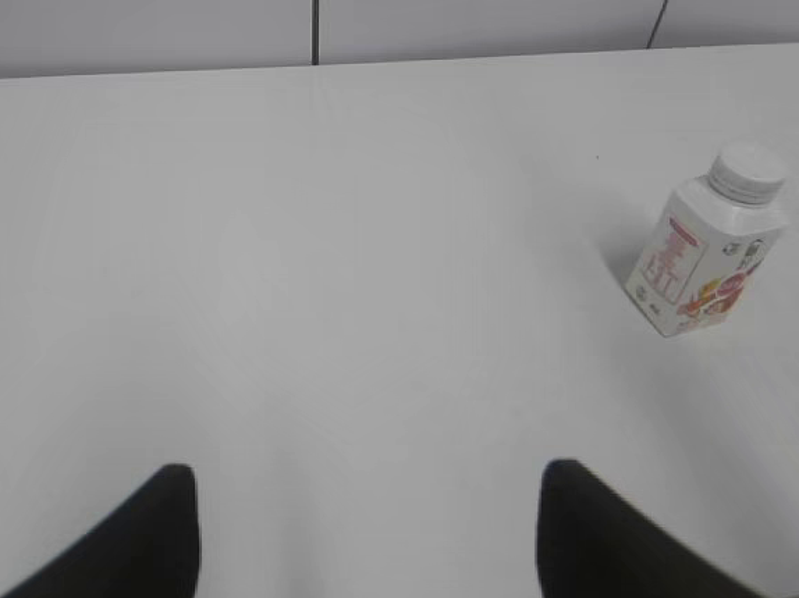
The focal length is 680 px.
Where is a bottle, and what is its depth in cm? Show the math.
Location: (702, 259)
Edges: (653, 324), (768, 151)
Size in pixels = sqrt((768 - 653)^2 + (324 - 151)^2) = 208 px
Actual size: about 12.9 cm
Depth = focal length * actual size / size in pixels = 680 * 12.9 / 208 = 42.2 cm
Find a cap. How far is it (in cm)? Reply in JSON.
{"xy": [746, 167], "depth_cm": 41.2}
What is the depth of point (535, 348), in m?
0.467
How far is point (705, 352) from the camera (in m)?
0.470
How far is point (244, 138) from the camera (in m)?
0.624
